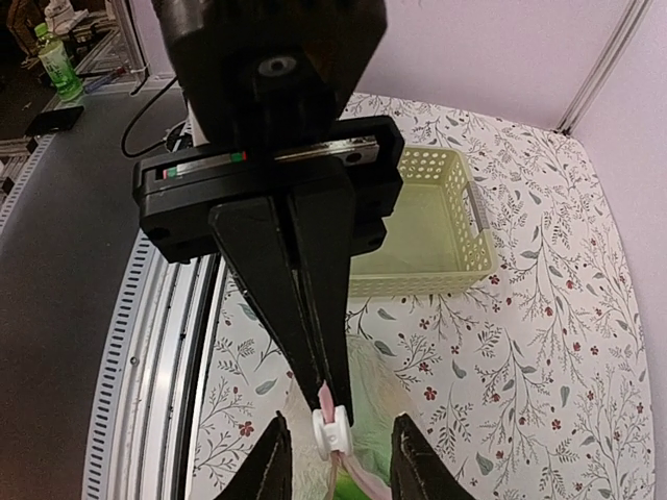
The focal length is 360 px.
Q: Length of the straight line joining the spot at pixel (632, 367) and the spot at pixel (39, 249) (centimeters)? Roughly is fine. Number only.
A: 102
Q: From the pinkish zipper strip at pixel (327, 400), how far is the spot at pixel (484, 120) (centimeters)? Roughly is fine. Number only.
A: 73
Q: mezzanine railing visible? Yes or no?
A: No
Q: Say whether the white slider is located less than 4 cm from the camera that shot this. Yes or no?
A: No
